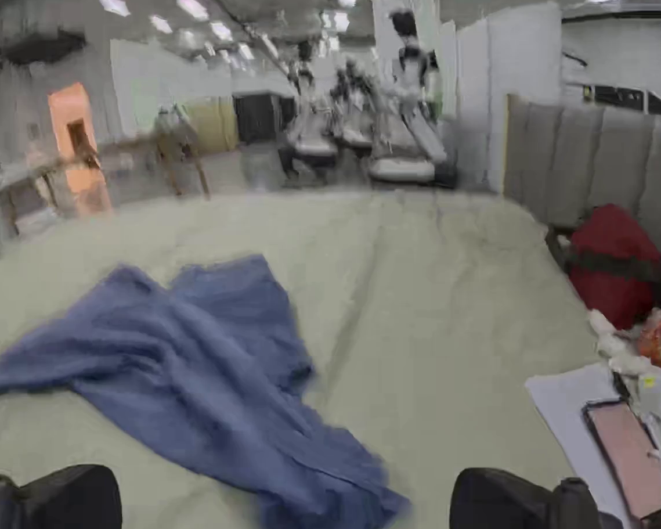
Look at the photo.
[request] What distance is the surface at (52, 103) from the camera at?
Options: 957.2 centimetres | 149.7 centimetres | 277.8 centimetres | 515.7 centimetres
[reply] 515.7 centimetres
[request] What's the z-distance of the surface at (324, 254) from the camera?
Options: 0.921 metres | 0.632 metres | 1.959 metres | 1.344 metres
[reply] 0.632 metres
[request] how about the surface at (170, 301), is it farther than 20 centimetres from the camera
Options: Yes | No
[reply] Yes
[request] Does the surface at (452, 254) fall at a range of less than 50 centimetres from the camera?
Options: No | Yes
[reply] No
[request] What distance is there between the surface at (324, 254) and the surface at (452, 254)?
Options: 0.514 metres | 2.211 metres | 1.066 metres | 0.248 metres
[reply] 0.248 metres
